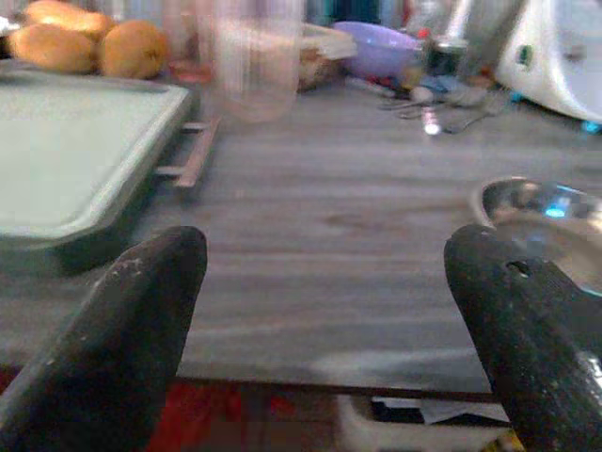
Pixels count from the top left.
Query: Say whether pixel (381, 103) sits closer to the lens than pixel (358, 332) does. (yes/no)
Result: No
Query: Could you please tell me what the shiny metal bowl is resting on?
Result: The shiny metal bowl is on the grey countertop.
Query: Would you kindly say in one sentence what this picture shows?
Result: It shows a slightly blurry view past two dark gripper fingers of a grey countertop with various household items around its edges.
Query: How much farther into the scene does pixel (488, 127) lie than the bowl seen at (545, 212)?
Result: 0.171 metres
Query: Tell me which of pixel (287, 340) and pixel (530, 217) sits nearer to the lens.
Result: Pixel (287, 340)
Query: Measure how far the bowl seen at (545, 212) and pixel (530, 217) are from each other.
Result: 0.012 metres
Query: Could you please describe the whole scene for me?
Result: The photo looks across a grey, wood-patterned countertop, with two dark gripper fingers in the foreground. A pale green tray-like object with a darker rim is on the left, and a shiny metal bowl is on the right. The blurry background holds yellowish-orange items that look like fruit, a purple bowl-like container, some cables and a white appliance.
